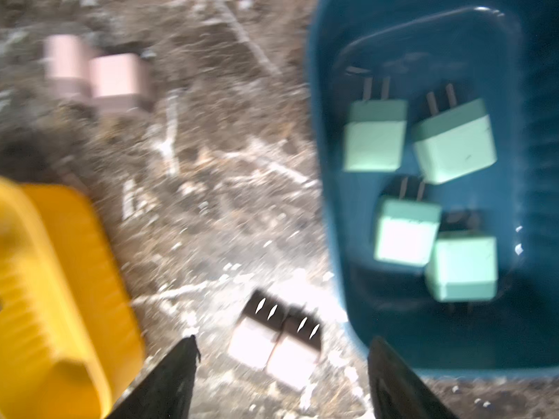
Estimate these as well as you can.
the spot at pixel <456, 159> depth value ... 167 millimeters
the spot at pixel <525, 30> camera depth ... 168 millimeters
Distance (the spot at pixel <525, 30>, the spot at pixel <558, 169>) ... 94 millimeters
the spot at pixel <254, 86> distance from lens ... 213 millimeters
